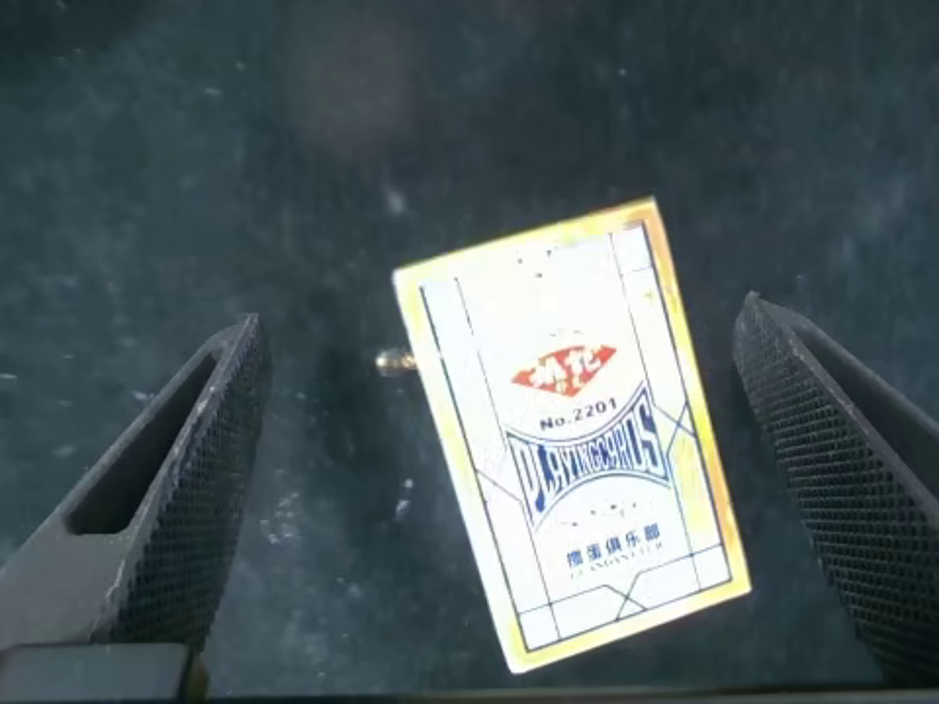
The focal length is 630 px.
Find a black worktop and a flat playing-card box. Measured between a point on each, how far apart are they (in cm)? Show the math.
Black worktop: pixel (75, 176), depth ≈ 14.1 cm
Flat playing-card box: pixel (576, 425), depth ≈ 14.1 cm
Offset in the image plane ≈ 12.5 cm
Depth offset = 14.1 - 14.1 = 0.0 cm
Total distance = √(offset in the image plane² + depth offset²) = √(12.5² + 0.0²) = 12.5 cm
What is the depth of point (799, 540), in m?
0.168
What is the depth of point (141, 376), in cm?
14.5
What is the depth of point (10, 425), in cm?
14.1
